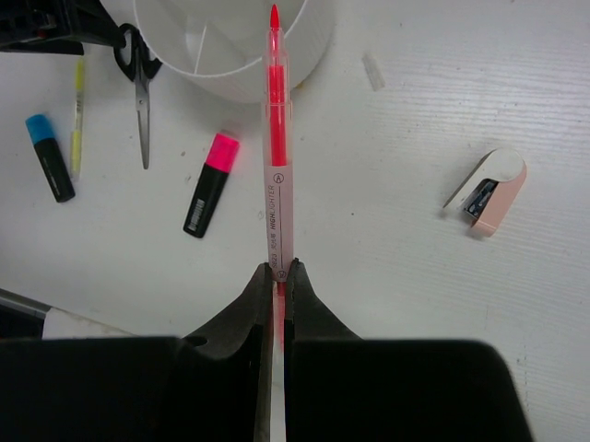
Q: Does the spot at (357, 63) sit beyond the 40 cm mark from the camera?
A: No.
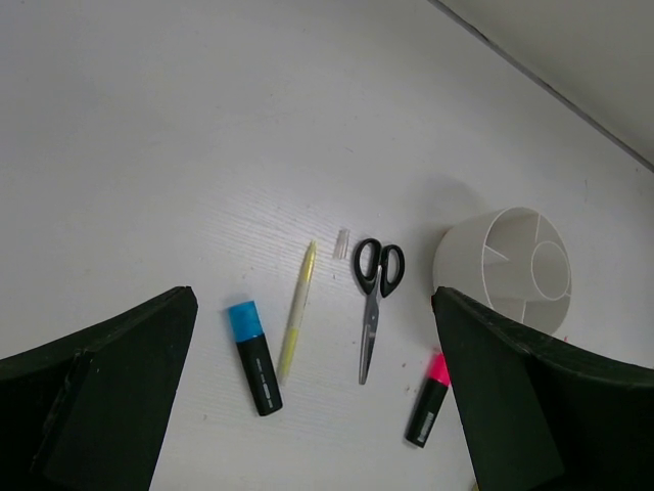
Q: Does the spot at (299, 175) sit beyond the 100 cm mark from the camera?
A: No.
